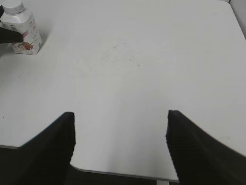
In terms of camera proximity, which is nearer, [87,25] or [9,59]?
[9,59]

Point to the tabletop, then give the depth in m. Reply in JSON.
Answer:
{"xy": [122, 54], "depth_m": 0.490}

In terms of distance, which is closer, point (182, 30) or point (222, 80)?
point (222, 80)

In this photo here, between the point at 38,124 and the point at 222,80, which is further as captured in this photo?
the point at 222,80

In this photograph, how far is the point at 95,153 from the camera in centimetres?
33.6

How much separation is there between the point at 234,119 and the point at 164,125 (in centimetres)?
14.5

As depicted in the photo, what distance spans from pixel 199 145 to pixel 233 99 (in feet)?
1.296

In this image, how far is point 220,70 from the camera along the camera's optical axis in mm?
466

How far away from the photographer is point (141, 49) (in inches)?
19.76

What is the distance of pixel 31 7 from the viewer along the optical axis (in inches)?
23.66

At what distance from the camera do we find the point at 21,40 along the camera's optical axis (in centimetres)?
43.2

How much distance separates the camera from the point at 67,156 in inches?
4.15

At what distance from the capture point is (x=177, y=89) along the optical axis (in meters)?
0.426

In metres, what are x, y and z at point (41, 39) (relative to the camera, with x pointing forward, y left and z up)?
(0.491, 0.213, 0.118)

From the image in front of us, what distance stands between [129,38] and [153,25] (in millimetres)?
97

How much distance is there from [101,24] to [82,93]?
0.249m

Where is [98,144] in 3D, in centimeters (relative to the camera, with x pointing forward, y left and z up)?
(34.6, 4.6, -10.7)

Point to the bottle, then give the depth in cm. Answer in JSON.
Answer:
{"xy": [26, 32], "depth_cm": 43.0}

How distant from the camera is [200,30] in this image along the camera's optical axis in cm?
56.0
